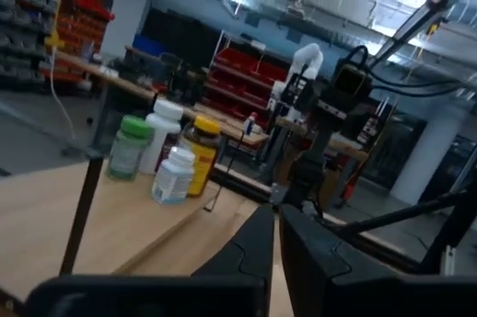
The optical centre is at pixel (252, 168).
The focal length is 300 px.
1. Give me the signed offset of the small white bottle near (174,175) from the camera along each of the axes x right, y down, z forward, in mm.
[-115, 11, 444]
